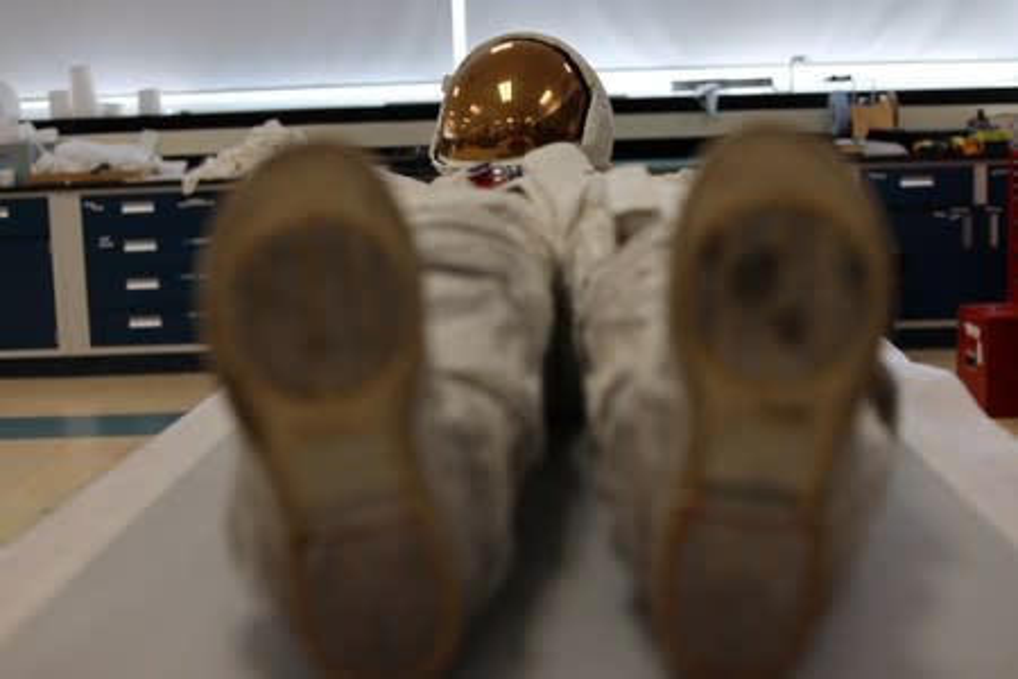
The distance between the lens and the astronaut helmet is 3.89 m.
